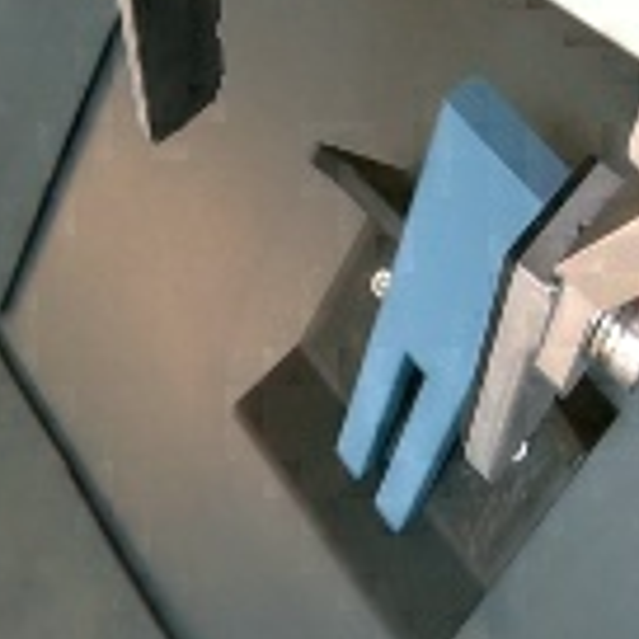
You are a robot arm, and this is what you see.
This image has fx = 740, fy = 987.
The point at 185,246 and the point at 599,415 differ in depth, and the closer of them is the point at 599,415.
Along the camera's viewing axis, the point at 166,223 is 15 inches out.
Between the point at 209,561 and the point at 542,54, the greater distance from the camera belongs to the point at 209,561.
